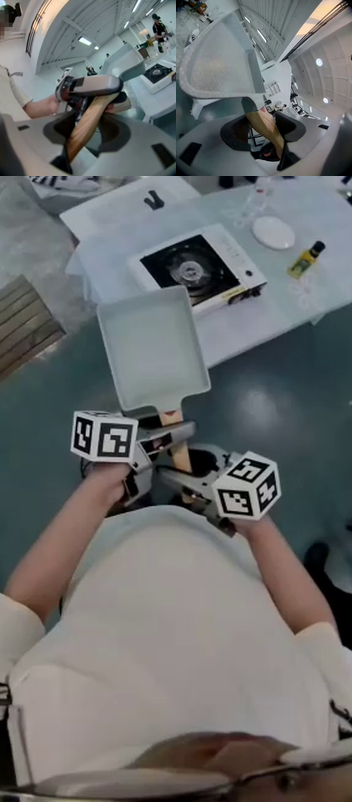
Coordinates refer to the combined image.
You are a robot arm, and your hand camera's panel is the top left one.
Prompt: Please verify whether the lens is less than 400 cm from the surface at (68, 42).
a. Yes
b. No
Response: a

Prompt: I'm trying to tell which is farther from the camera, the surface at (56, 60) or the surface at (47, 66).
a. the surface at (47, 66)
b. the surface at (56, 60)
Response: b

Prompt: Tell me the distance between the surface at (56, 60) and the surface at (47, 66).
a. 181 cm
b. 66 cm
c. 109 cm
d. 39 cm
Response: b

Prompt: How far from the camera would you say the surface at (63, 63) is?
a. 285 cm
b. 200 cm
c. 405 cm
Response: a

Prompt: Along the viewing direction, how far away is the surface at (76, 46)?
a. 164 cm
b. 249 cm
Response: b

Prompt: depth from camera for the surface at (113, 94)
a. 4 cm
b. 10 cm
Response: b

